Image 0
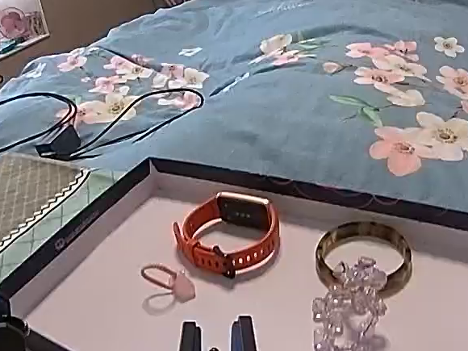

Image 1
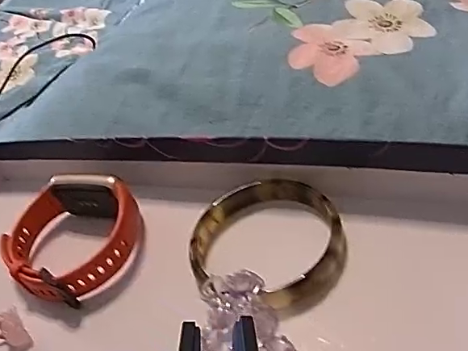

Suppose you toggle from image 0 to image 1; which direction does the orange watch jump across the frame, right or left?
Left
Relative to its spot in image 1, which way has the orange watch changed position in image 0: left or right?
Right
